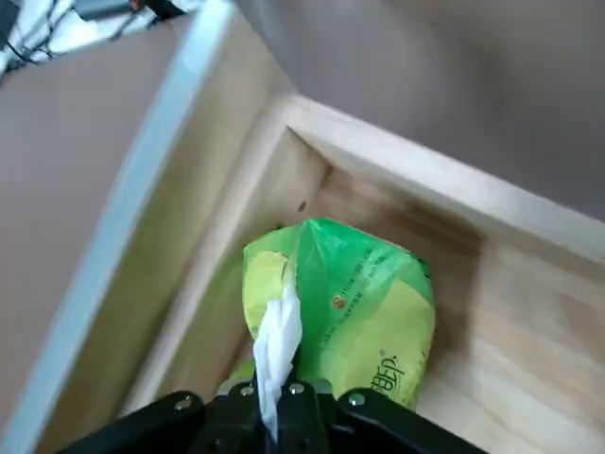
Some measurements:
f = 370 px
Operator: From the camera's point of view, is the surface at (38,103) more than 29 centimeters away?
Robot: Yes
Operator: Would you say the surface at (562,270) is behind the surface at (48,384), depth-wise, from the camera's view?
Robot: Yes
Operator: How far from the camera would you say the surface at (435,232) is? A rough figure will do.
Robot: Around 23 centimeters
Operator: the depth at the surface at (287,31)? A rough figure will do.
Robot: Around 46 centimeters
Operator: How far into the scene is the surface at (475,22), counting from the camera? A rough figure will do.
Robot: Around 40 centimeters
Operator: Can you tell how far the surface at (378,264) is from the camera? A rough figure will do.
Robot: Around 16 centimeters
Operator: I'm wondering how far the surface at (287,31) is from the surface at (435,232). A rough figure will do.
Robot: Around 36 centimeters
